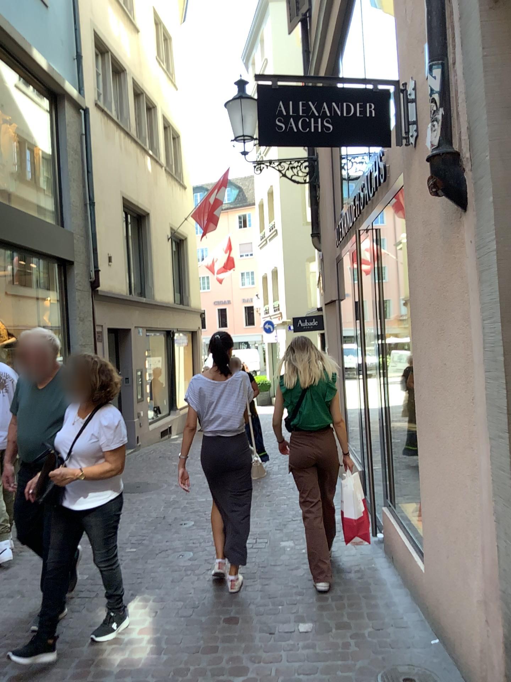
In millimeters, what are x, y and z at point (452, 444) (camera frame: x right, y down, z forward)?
(869, 469, 2510)

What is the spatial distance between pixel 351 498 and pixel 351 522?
152 millimetres

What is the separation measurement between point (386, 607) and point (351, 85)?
2835 millimetres

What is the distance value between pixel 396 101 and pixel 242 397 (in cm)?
198

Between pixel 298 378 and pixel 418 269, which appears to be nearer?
pixel 418 269

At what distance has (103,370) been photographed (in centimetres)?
303

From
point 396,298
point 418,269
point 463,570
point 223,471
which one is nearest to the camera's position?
point 463,570

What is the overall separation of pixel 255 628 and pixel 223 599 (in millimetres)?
450

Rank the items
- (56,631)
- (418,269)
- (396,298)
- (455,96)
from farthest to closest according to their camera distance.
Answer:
(396,298) → (56,631) → (418,269) → (455,96)

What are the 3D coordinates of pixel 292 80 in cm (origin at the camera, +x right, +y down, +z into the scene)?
(17, -123, 269)

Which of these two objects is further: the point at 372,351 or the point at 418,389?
the point at 372,351

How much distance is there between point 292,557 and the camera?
13.7ft

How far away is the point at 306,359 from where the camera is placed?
3.74 metres

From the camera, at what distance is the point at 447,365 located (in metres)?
2.54

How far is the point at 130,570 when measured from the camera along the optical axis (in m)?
4.18

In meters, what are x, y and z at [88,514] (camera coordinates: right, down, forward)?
(-0.90, 0.93, 3.01)

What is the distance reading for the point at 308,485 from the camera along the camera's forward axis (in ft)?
12.0

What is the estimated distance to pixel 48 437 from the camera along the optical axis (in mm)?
3398

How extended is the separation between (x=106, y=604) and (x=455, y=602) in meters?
1.99

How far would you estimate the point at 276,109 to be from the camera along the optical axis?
106 inches

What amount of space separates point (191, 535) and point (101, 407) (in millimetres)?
2358

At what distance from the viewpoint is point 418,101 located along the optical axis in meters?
2.26

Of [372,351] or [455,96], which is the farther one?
[372,351]
